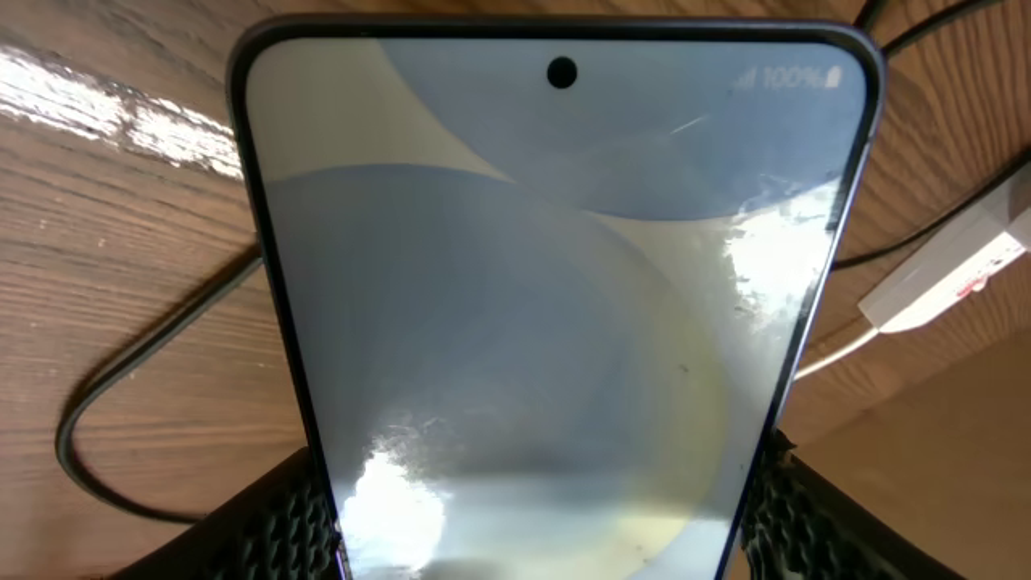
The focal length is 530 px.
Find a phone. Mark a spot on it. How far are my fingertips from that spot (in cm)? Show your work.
Where the fingertips would meet: pixel (511, 476), depth ≈ 9.5 cm
Phone: pixel (548, 290), depth ≈ 7.2 cm
Ahead = object depth - fingertip depth = 7.2 - 9.5 = -2.3 cm
Right of the fingertips ≈ 0.5 cm
Down from the fingertips ≈ -3.4 cm
Straight-line distance = sqrt(ahead^2 + right^2 + down^2) = sqrt((-2.3)^2 + 0.5^2 + (-3.4)^2) = 4.1 cm
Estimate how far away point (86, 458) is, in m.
0.223
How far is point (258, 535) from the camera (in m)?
0.066
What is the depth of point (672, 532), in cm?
9.6
